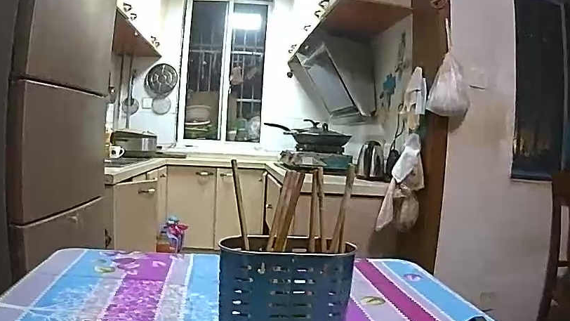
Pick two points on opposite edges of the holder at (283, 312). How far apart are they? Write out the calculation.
Real size ≈ 14.1 cm
Edge pixels: (219, 302), (347, 303)
Size in pixels = √((347 - 219)² + (303 - 302)²) = 128 px
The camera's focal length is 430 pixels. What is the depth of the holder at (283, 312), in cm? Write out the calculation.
Distance from the camera = focal length × real size / size in pixels = 430 × 14.1 / 128 = 47.4 cm
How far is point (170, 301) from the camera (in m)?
0.64
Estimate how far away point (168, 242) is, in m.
2.84
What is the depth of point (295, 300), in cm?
45.0
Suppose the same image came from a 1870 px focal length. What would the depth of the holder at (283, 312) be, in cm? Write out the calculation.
Distance from the camera = focal length × real size / size in pixels = 1870 × 14.1 / 128 = 206.0 cm
